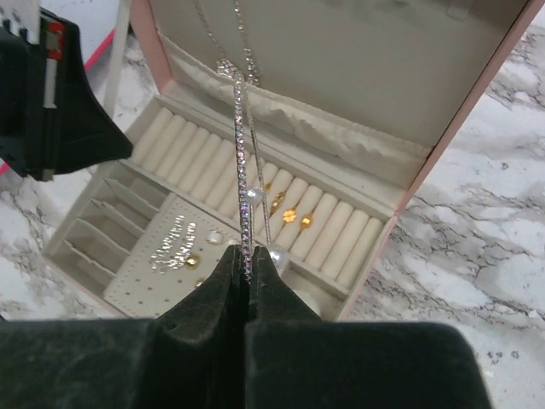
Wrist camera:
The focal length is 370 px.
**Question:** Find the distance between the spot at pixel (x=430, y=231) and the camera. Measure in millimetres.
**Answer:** 341 millimetres

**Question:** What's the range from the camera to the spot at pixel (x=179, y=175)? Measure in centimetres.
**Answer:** 31.5 centimetres

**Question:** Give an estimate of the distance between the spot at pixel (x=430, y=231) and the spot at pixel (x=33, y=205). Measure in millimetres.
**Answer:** 418 millimetres

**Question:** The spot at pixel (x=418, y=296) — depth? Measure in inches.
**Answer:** 12.8 inches

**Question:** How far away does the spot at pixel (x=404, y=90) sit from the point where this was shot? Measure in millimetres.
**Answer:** 217 millimetres

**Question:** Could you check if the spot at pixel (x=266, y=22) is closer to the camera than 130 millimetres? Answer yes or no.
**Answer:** no

